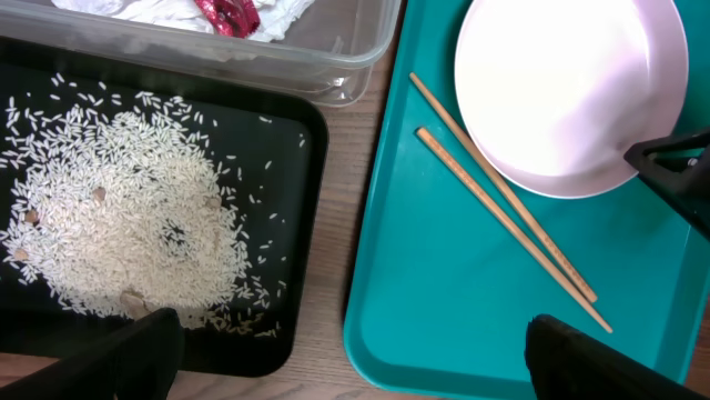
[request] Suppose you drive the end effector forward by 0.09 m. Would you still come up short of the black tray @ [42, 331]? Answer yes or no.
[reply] yes
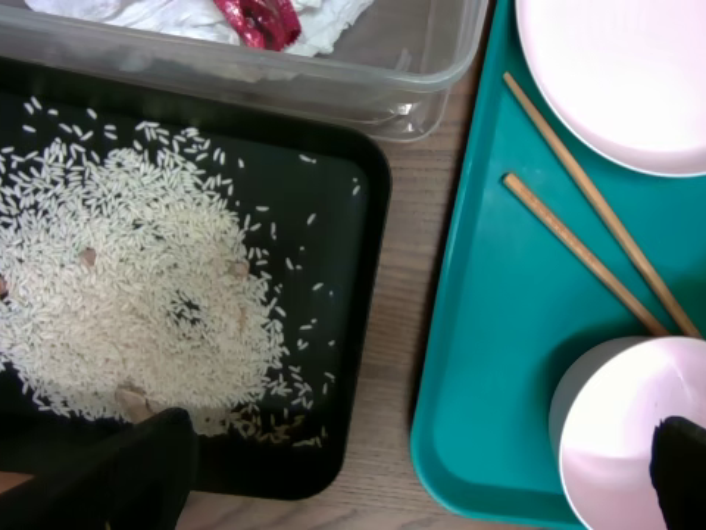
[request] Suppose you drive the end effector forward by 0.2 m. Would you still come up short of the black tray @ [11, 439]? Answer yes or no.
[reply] no
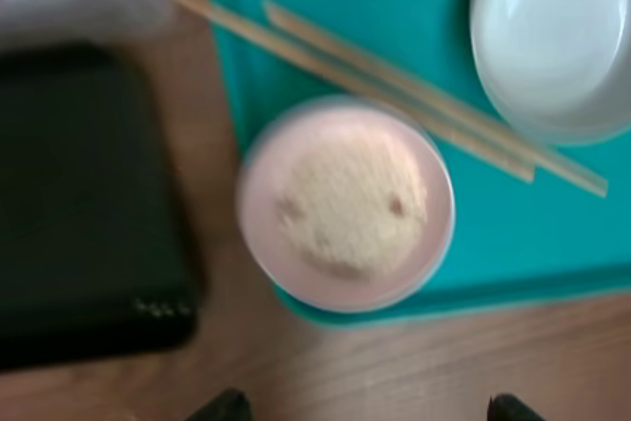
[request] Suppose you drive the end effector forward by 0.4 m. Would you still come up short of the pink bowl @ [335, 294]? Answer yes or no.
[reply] no
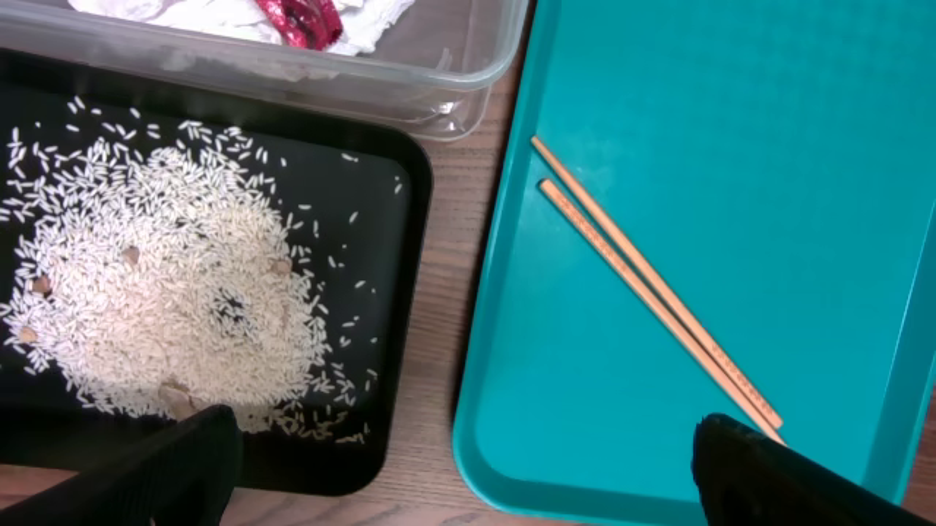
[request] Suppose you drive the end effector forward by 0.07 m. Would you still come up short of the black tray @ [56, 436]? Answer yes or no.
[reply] yes
